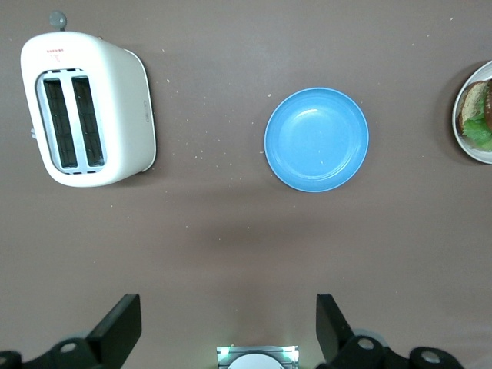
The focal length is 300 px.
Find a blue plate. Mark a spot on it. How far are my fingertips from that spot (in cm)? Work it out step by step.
Where the fingertips would meet: at (230, 300), depth ≈ 16.4 cm
Blue plate: at (316, 139), depth ≈ 58.3 cm
Forward = object depth - fingertip depth = 58.3 - 16.4 = 41.9 cm
Right of the fingertips ≈ 14.2 cm
Down from the fingertips ≈ -15.7 cm
Total distance = sqrt(forward^2 + right^2 + down^2) = sqrt(41.9^2 + 14.2^2 + (-15.7)^2) = 46.9 cm
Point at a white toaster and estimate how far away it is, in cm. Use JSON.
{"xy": [88, 108], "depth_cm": 45.9}
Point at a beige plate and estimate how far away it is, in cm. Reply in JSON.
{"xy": [467, 151], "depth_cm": 56.3}
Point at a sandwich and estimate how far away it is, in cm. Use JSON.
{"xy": [477, 114], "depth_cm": 54.1}
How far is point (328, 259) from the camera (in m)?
0.650
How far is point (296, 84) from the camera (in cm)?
56.5
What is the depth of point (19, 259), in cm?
66.8
